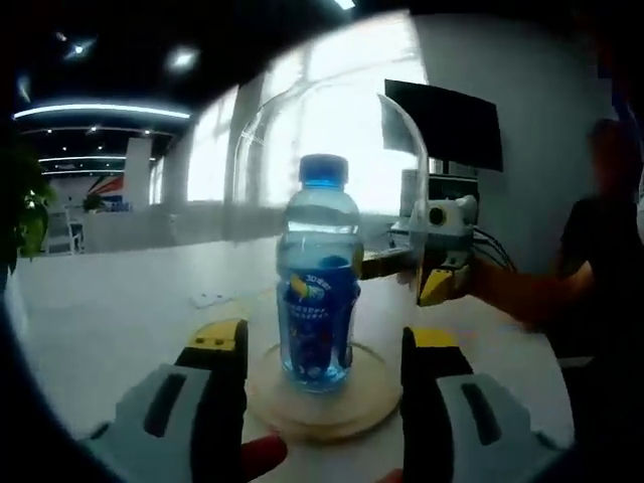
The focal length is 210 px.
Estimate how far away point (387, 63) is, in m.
1.158
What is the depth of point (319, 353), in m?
0.151
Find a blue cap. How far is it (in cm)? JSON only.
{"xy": [327, 170], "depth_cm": 14.8}
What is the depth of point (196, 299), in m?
0.366
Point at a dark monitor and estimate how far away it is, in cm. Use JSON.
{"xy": [457, 123], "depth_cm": 77.0}
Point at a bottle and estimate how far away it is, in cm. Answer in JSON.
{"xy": [318, 247], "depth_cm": 14.2}
